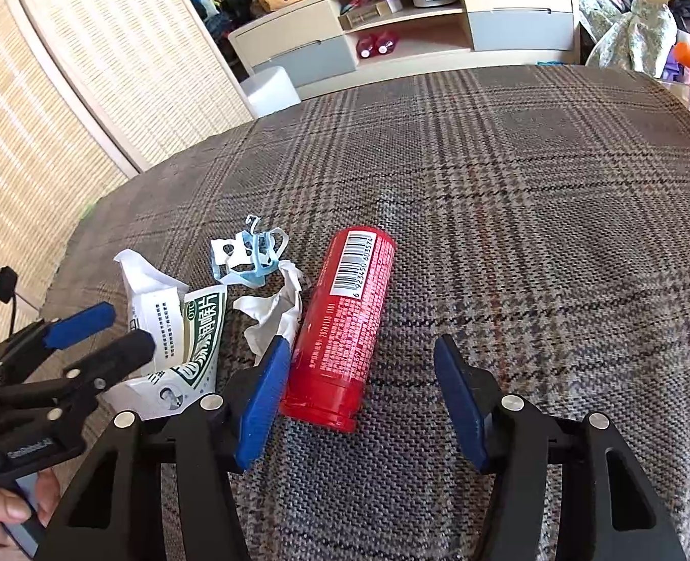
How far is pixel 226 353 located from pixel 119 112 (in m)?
0.725

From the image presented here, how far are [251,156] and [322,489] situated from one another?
0.290 m

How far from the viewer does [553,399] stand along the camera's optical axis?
0.323 feet

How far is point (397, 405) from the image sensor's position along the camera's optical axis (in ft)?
0.404

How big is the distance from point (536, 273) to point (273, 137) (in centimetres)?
27.5

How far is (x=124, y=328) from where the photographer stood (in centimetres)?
22.5

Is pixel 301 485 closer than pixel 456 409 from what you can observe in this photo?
No

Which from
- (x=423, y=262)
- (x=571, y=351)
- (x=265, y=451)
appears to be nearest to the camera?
(x=571, y=351)

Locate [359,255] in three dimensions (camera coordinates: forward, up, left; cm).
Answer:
(13.9, 1.1, -0.6)

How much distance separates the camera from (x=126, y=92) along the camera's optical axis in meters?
0.515

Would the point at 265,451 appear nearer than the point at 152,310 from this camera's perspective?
Yes

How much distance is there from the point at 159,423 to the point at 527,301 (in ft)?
0.484

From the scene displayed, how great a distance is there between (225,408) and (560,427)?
88 millimetres

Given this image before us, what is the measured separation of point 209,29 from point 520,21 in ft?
4.923

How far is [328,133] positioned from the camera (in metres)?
0.259

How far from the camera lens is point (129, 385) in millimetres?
108

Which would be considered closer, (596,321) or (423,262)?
(596,321)

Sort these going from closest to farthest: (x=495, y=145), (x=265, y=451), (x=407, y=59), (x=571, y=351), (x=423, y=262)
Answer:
(x=571, y=351) → (x=265, y=451) → (x=423, y=262) → (x=495, y=145) → (x=407, y=59)

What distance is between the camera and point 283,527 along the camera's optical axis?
0.350 ft

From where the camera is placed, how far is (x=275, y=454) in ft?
0.420

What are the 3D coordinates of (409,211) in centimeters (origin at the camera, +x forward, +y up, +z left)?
(17.7, 4.0, -3.8)

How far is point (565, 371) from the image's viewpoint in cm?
10.2

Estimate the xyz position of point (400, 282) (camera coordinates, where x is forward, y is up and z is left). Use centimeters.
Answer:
(15.4, -0.1, -2.7)
